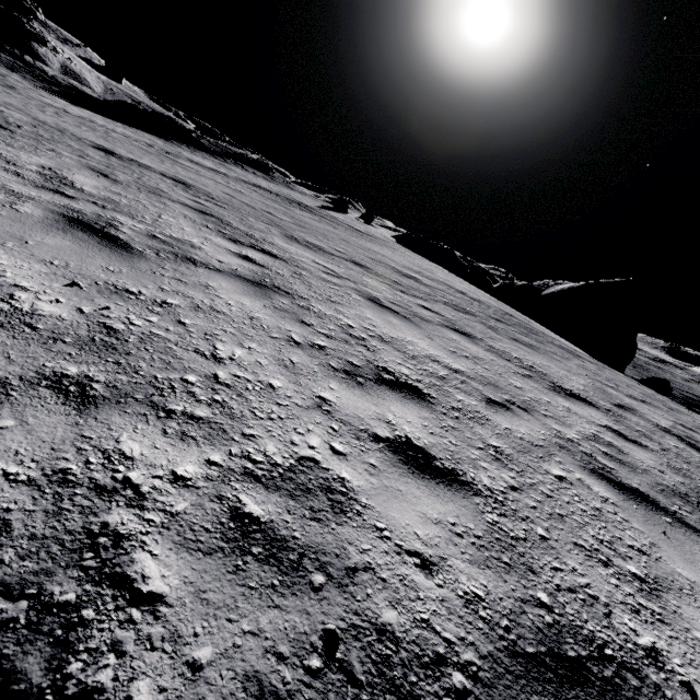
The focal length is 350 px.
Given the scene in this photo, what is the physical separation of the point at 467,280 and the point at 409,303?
21208 mm

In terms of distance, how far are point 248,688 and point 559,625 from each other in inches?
53.6

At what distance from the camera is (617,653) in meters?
1.52

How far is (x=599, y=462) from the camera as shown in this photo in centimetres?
354

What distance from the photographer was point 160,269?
11.1ft

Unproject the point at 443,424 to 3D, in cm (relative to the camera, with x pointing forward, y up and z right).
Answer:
(285, -61, 76)

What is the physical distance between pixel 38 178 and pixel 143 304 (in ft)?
11.9

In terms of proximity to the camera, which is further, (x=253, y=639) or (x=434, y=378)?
(x=434, y=378)

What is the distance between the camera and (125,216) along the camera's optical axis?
4602 mm

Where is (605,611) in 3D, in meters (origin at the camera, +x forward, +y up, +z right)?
(1.70, -1.27, 1.24)

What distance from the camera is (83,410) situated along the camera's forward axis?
1.53 metres

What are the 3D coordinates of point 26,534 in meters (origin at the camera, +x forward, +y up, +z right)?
(1.04, -0.55, -0.96)

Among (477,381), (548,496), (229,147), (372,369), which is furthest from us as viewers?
(229,147)

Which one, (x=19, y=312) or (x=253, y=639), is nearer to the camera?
(x=253, y=639)

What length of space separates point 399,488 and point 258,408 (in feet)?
3.01

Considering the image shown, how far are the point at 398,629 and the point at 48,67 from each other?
6085 cm

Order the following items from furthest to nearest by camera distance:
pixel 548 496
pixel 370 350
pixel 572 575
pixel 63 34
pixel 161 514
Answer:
pixel 63 34 > pixel 370 350 > pixel 548 496 > pixel 572 575 > pixel 161 514

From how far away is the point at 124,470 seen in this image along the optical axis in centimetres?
135

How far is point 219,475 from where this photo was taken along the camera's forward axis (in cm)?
151

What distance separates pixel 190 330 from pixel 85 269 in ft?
3.48

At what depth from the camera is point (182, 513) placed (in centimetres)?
129

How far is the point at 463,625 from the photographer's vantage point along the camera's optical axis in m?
1.35

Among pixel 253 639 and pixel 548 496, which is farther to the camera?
pixel 548 496
